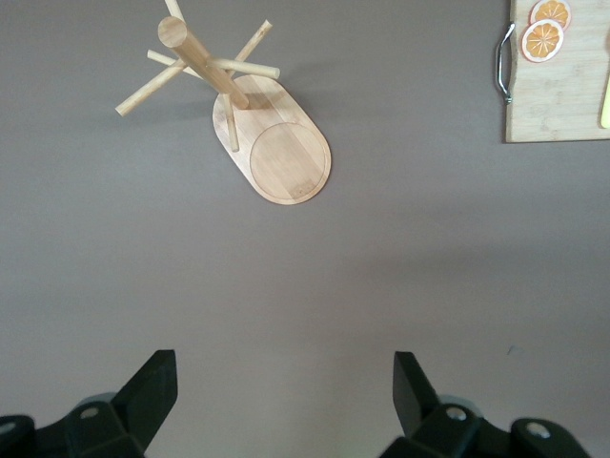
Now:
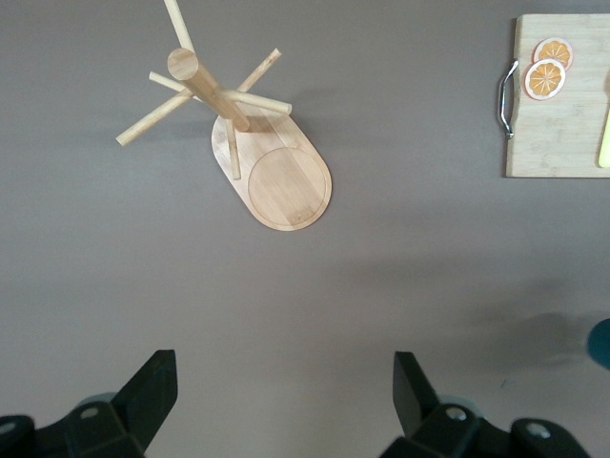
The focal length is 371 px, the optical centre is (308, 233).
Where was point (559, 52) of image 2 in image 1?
[556, 12]
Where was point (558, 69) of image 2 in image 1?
[555, 29]
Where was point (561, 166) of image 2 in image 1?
[562, 129]
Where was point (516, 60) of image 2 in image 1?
[512, 23]
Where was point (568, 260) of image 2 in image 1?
[572, 225]
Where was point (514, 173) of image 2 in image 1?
[513, 138]
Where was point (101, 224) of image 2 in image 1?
[112, 205]
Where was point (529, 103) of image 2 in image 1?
[527, 66]
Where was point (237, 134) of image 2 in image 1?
[236, 110]
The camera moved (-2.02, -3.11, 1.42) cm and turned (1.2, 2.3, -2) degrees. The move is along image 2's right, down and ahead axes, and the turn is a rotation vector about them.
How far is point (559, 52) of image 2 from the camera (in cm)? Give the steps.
Match in image 1: (556, 12)
Lens distortion: small
Without the rotation = (556, 12) rotated by (-1.2, -2.3, 2) degrees = (539, 36)
Shift in x = 539 - 559 = -20 px
Pixels from centre = 539 - 308 = 231 px
Depth = (focal length * move right - pixels from centre * move ahead) / shift = (371 * (-2.02) - 231 * 1.42) / (-20) = (-749.42 - 328.02) / (-20) = -1077.44 / (-20) = 53.9 cm
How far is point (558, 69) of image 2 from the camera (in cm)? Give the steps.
Match in image 1: (555, 29)
Lens distortion: small
Without the rotation = (555, 29) rotated by (-1.2, -2.3, 2) degrees = (538, 52)
Shift in x = 538 - 558 = -20 px
Pixels from centre = 538 - 308 = 230 px
Depth = (focal length * move right - pixels from centre * move ahead) / shift = (371 * (-2.02) - 230 * 1.42) / (-20) = (-749.42 - 326.6) / (-20) = -1076.02 / (-20) = 53.8 cm
